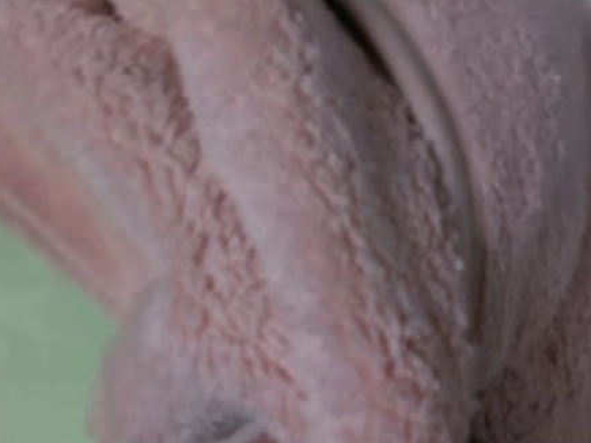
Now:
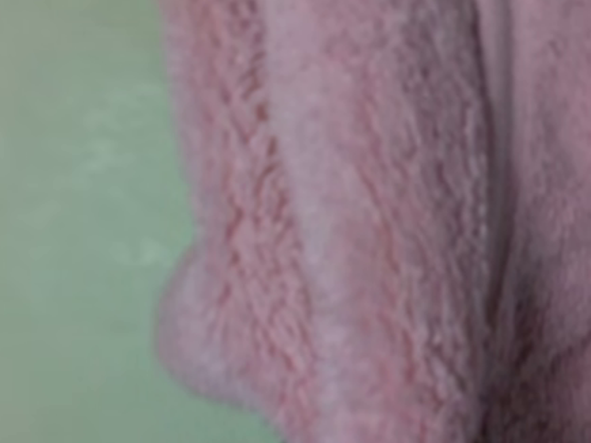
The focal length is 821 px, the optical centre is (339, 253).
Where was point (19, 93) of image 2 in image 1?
out of view
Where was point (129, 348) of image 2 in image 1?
out of view
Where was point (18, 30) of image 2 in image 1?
out of view
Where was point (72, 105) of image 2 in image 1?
out of view
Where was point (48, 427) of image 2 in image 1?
out of view
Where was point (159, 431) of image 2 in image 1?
out of view
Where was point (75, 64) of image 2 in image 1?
out of view
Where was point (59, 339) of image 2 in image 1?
out of view
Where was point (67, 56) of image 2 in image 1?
out of view
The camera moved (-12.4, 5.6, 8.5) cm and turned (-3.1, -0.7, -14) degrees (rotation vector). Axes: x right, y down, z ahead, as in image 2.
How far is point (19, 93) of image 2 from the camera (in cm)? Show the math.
Same point in image 1: out of view, so can't triangulate
Depth ≈ 24.7 cm
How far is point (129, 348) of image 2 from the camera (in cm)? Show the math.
Same point in image 1: out of view, so can't triangulate
Depth ≈ 25.0 cm
